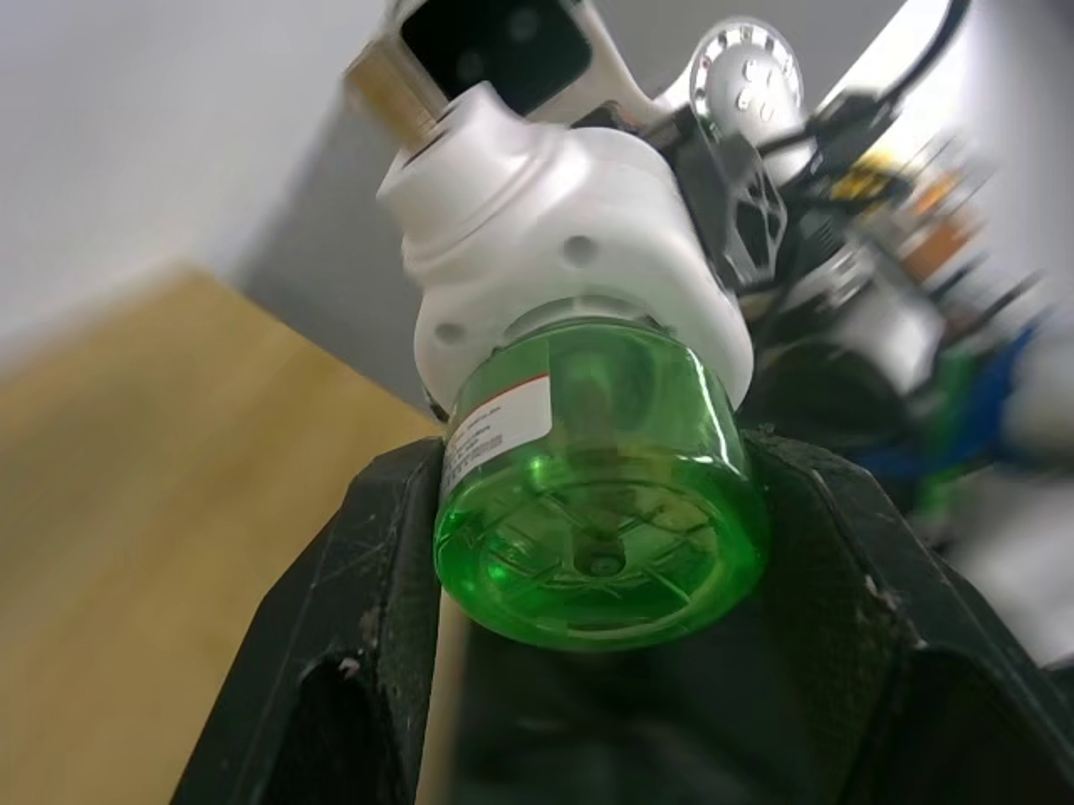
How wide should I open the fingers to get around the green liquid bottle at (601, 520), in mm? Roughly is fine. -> roughly 38 millimeters
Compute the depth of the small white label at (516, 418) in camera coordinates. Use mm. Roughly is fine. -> roughly 84 millimeters
